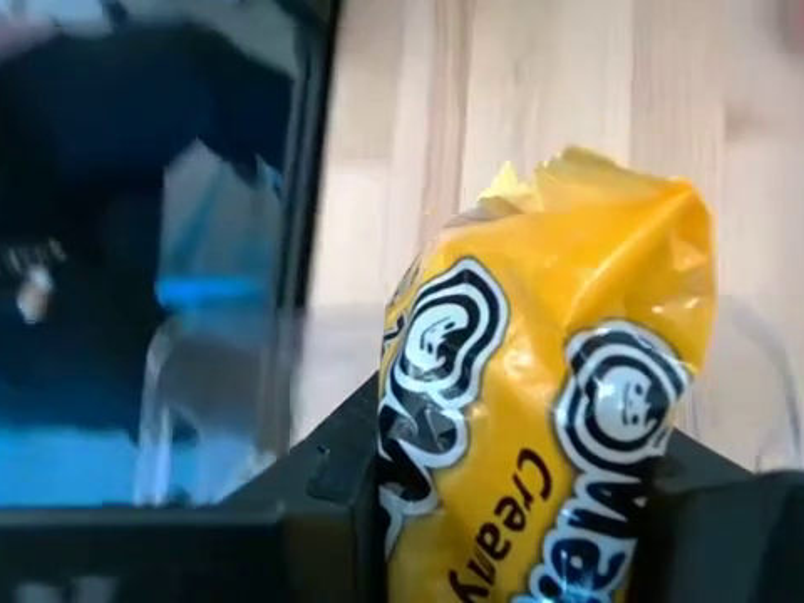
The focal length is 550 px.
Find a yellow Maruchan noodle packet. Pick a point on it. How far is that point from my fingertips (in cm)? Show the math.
Where the fingertips would meet: pixel (464, 392), depth: about 10.9 cm
Yellow Maruchan noodle packet: pixel (553, 302), depth: about 6.3 cm
Ahead = object depth - fingertip depth = 6.3 - 10.9 = -4.6 cm
Right of the fingertips: about 0.6 cm
Down from the fingertips: about -1.8 cm
Straight-line distance = sqrt(ahead^2 + right^2 + down^2) = sqrt((-4.6)^2 + 0.6^2 + (-1.8)^2) = 5.0 cm
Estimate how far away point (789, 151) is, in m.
0.256
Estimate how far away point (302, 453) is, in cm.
6.9
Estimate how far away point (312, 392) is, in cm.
30.5
